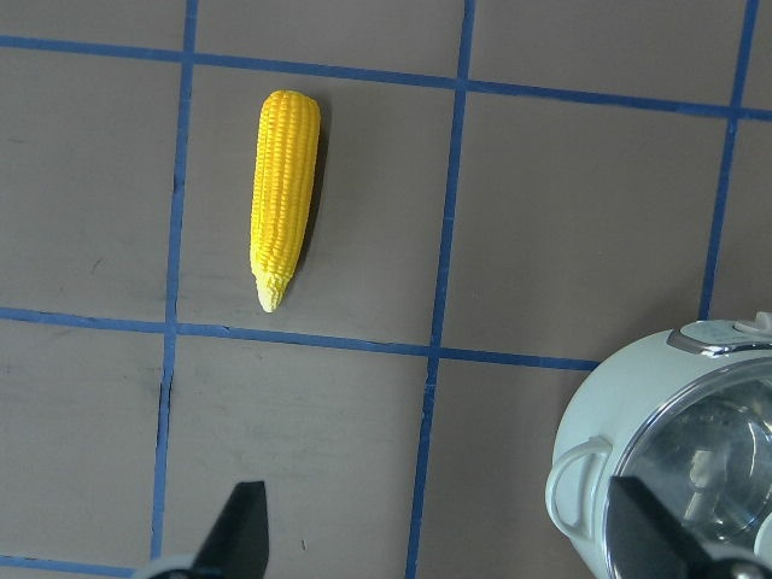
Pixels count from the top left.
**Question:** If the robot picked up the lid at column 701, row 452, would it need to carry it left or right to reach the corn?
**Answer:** Left

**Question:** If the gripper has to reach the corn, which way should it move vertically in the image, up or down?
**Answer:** Up

